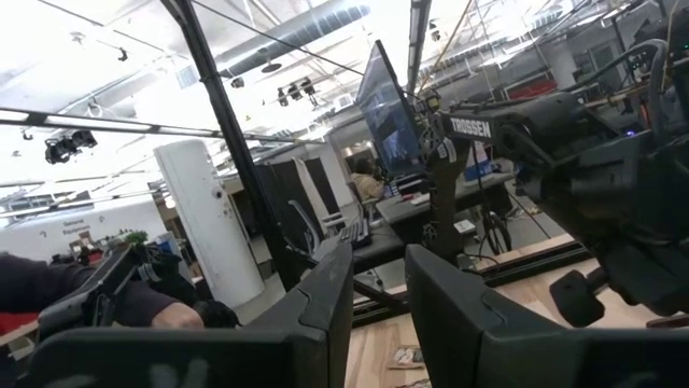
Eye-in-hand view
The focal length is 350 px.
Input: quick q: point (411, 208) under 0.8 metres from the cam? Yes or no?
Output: No.
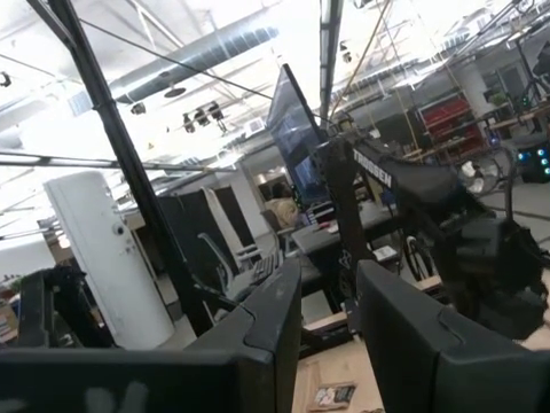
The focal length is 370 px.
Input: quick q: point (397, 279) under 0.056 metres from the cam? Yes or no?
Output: No.
